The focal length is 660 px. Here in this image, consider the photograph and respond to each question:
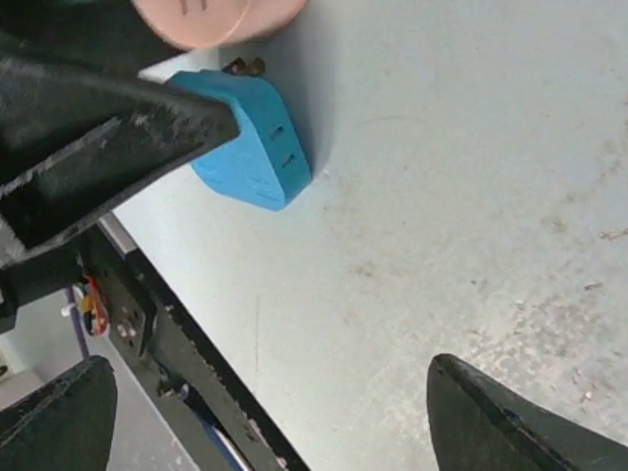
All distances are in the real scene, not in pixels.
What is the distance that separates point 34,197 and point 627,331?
181mm

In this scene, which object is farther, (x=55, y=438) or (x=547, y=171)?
(x=547, y=171)

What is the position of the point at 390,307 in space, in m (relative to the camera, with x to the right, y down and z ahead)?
(0.030, 0.029, 0.265)

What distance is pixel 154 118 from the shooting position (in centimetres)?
20.1

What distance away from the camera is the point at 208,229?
13.88 inches

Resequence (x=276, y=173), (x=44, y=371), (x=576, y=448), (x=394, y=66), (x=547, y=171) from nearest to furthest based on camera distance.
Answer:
1. (x=576, y=448)
2. (x=547, y=171)
3. (x=394, y=66)
4. (x=276, y=173)
5. (x=44, y=371)

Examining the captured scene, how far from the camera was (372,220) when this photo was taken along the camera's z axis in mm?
256

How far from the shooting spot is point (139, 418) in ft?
1.803

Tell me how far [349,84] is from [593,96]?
0.289ft

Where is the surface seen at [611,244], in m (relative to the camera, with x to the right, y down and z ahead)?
(0.082, 0.003, 0.187)

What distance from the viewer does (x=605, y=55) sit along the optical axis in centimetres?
17.2

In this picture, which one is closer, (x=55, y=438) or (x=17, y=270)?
(x=55, y=438)

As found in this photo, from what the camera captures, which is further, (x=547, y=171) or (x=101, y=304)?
(x=101, y=304)

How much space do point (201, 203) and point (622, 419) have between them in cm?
22.2

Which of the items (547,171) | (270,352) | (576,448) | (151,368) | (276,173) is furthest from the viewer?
(151,368)

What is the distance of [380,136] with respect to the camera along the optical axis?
9.36 inches

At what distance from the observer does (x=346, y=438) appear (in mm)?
325

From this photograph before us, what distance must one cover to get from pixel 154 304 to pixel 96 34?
0.213 meters

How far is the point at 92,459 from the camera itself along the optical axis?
0.125 meters

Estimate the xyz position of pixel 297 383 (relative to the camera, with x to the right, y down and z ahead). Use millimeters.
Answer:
(-9, 78, 341)

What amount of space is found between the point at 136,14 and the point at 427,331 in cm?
17.3

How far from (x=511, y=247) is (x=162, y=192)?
222 millimetres

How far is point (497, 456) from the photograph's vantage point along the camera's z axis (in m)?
0.099
